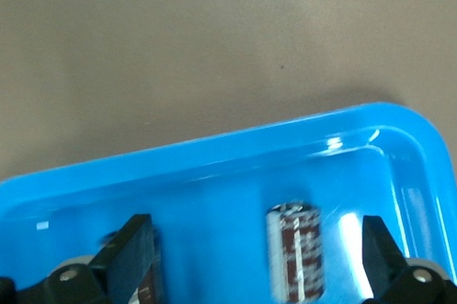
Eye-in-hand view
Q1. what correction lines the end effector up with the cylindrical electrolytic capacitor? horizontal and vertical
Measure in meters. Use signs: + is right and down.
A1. +0.019, +0.017

